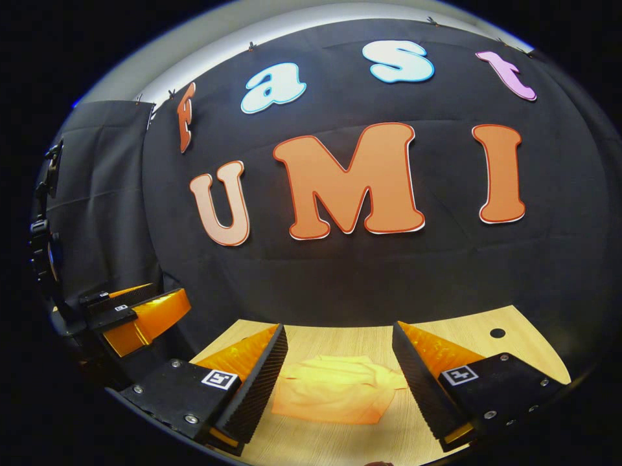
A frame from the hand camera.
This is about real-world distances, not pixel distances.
<question>Point (271, 290) to point (253, 110), how far? A rough figure will do.</question>
<answer>My estimate is 66 centimeters.</answer>
<question>how far away is the shirt near (332, 389) from the camera in this shot
A rough figure will do.</question>
<answer>The shirt near (332, 389) sits about 37 centimeters away.</answer>
<question>The shirt near (332, 389) to point (223, 254), how far? A rough figure will do.</question>
<answer>Just about 59 centimeters.</answer>
<question>30 centimeters — is point (304, 237) closer than that to the camera?</question>
<answer>No</answer>
<question>Please estimate how far point (311, 82) lies from point (216, 143). A rough figure will do.</question>
<answer>About 37 centimeters.</answer>
<question>What distance separates point (271, 290) from the camera? A rough figure will do.</question>
<answer>Looks like 68 centimeters.</answer>
<question>Estimate the distance from the camera to point (311, 82). A rough figure will do.</question>
<answer>It's roughly 44 centimeters from the lens.</answer>
<question>How far would I have to move to get from point (335, 210) to point (304, 237) in a straight line? A rough figure will do.</question>
<answer>About 12 centimeters, straight-line.</answer>
